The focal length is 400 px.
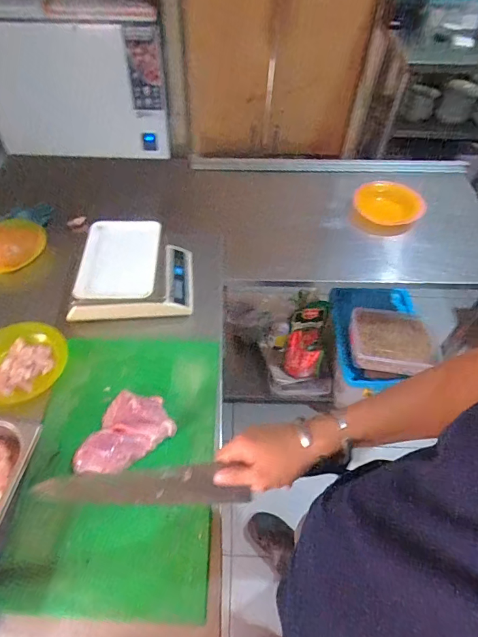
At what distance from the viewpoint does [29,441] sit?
0.603 meters

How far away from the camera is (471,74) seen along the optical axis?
6.280 ft

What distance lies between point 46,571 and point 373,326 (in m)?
1.136

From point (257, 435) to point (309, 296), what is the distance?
1.059 m

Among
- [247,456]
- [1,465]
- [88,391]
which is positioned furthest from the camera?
[88,391]

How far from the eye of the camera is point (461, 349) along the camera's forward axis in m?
1.301

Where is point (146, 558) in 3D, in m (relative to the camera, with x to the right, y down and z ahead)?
(-0.132, 0.345, 0.553)

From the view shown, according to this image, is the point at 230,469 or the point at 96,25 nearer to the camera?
the point at 230,469

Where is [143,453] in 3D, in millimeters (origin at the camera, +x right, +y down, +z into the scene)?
(-154, 217, 628)

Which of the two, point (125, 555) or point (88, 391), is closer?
point (125, 555)

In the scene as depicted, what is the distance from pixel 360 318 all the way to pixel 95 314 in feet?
2.950

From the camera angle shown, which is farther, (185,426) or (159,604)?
(185,426)

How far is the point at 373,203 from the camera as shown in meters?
1.262

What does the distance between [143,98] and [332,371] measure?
1986 mm

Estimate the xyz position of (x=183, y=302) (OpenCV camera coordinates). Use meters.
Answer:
(-0.114, -0.031, 0.817)

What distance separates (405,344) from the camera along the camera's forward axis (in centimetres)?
133.4

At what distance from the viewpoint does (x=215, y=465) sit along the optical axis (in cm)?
49.1

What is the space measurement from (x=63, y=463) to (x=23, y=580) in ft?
0.534

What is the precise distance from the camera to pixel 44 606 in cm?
50.7

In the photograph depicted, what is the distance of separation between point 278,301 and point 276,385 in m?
0.312

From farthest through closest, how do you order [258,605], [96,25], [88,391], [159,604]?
[96,25] → [258,605] → [88,391] → [159,604]

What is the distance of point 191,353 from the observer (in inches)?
30.70

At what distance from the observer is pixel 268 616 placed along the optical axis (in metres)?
1.197
